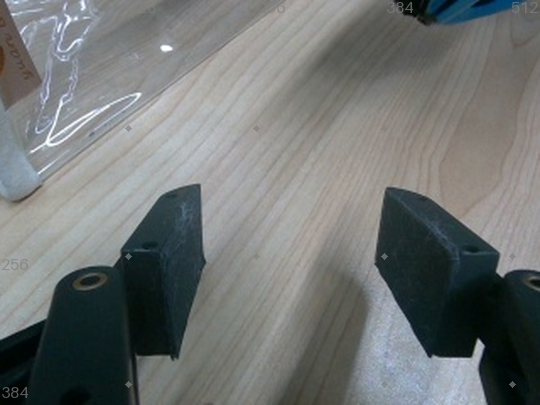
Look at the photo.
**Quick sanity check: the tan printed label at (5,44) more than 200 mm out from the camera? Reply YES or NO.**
NO

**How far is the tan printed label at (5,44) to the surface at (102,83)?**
Best guess: 50 mm.

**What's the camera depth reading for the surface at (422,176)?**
140 mm or so.

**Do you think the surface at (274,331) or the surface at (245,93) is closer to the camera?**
the surface at (274,331)

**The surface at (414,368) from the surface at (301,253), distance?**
Just about 45 mm.

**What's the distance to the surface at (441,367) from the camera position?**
104 mm or so.

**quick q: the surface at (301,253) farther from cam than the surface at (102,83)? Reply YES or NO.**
NO

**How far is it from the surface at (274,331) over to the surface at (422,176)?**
roughly 82 mm

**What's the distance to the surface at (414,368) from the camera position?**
About 103 mm.

